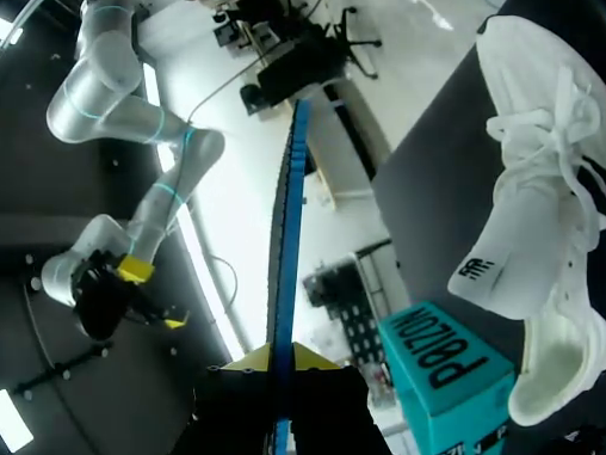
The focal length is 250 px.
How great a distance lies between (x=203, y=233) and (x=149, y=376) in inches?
79.02

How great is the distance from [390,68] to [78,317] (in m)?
2.096

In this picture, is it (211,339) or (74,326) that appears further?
(211,339)

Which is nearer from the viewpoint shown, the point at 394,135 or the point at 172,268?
the point at 394,135

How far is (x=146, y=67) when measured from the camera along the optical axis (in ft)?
9.779

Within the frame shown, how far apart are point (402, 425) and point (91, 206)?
492.2 cm

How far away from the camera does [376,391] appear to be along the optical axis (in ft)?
9.506

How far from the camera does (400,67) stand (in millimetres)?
1419

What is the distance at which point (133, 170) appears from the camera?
9.801 feet

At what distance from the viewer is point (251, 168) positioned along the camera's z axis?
318.8 cm

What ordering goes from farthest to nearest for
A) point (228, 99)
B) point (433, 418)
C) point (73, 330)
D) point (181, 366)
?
point (228, 99)
point (181, 366)
point (73, 330)
point (433, 418)

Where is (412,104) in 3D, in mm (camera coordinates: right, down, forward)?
(804, -904, 1564)

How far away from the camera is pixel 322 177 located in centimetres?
261.1

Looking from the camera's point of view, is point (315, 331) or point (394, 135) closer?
point (394, 135)

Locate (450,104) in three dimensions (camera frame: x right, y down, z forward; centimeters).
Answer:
(18.9, -15.9, 25.3)

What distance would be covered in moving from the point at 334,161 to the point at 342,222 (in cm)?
79.3

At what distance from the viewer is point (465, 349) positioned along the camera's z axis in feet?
1.119

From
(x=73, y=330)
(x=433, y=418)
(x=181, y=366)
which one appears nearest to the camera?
(x=433, y=418)

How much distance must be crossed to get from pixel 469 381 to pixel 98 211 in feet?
11.272

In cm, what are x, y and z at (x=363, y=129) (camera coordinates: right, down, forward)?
(74.6, -120.0, 286.9)

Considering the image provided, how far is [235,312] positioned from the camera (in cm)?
320.3

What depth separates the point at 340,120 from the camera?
3.156 meters

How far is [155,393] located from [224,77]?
4399 millimetres
